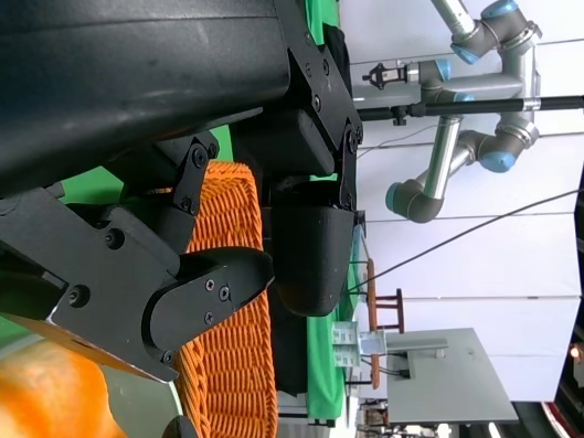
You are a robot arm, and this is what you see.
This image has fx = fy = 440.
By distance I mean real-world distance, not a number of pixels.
Please determine how far apart the spot at pixel column 552, row 392 and the spot at pixel column 417, row 160 are.
Going straight from the spot at pixel column 552, row 392 to the spot at pixel column 417, row 160 covers 127.5cm.
From this vantage point, how far off is the spot at pixel column 474, row 111?
The depth at the spot at pixel column 474, row 111 is 78.4cm.
Which sits further from the lens, the spot at pixel column 219, row 348 or the spot at pixel column 337, row 18?
As for the spot at pixel column 337, row 18 and the spot at pixel column 219, row 348, the farther away is the spot at pixel column 337, row 18.
Camera-to-spot at pixel column 417, row 160 range?
The estimated depth of the spot at pixel column 417, row 160 from the camera is 179.9cm.
Looking at this photo, what's the depth of the spot at pixel column 255, row 44?
The distance between the lens and the spot at pixel column 255, row 44 is 9.2cm.
Figure out whether the spot at pixel column 552, row 392 or the spot at pixel column 269, row 29 is nearer the camera.
Measured from the camera, the closer of the spot at pixel column 269, row 29 and the spot at pixel column 552, row 392 is the spot at pixel column 269, row 29.
